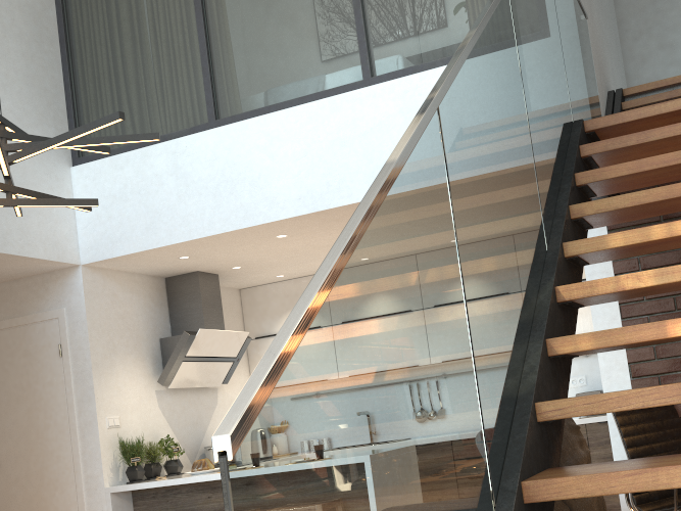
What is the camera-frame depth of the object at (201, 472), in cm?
636.0
